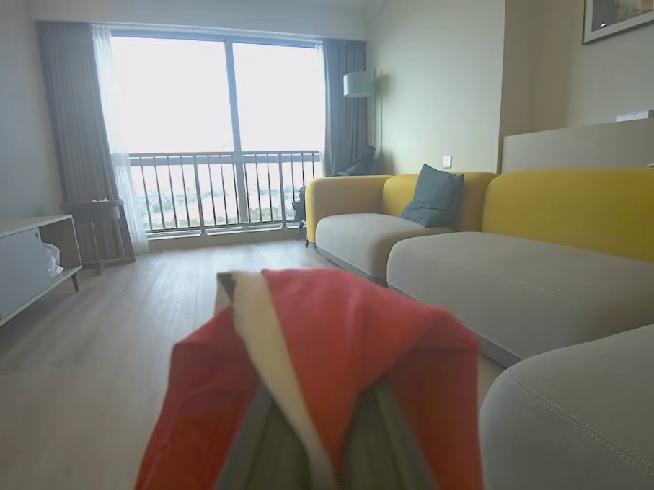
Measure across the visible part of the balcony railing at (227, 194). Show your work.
True span ≈ 75.4 cm
Endpoints: (226, 152), (228, 230)
Span in pixels = √((228 - 226)² + (230 - 152)²) = 78 px
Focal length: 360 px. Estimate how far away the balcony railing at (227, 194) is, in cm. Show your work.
Depth = focal length · true span / span in pixels = 360 · 75.4 / 78 = 348.0 cm
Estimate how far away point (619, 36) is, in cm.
164.7
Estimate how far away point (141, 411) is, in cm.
103.5
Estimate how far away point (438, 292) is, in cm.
142.5
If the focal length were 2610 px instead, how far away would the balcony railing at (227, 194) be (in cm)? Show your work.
Depth = focal length · true span / span in pixels = 2610 · 75.4 / 78 = 2523.0 cm
